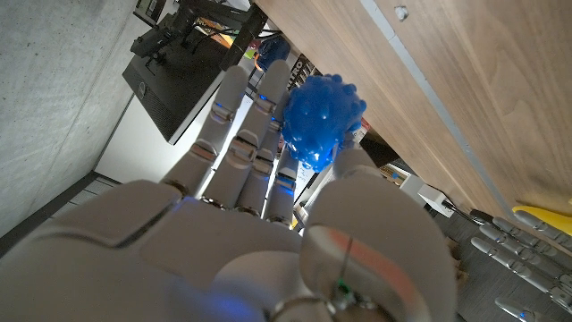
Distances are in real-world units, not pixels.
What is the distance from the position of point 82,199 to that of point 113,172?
0.41 m

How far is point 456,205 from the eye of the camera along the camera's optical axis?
73.8 cm

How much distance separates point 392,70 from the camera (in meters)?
0.31

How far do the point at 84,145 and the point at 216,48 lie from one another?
1475 millimetres

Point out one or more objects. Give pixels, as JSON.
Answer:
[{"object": "knobbly blue stress ball", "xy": [319, 121]}]

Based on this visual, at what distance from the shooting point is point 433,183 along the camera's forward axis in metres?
0.69

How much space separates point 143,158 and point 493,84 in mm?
2478

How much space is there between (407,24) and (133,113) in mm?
2304

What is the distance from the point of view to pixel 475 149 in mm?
352

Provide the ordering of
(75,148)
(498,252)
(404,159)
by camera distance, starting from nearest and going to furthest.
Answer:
1. (498,252)
2. (404,159)
3. (75,148)

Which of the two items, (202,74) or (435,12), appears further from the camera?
(202,74)

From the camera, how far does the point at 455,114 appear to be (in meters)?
0.30

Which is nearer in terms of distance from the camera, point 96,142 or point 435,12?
point 435,12

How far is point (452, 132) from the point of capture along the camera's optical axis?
0.35 metres

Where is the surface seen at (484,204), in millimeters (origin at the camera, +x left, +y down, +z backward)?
(-557, 98, -544)

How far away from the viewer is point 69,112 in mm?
1075

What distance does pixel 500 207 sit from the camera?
488 mm

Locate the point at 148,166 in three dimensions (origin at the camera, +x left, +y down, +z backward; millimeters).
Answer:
(1406, 10, -2090)
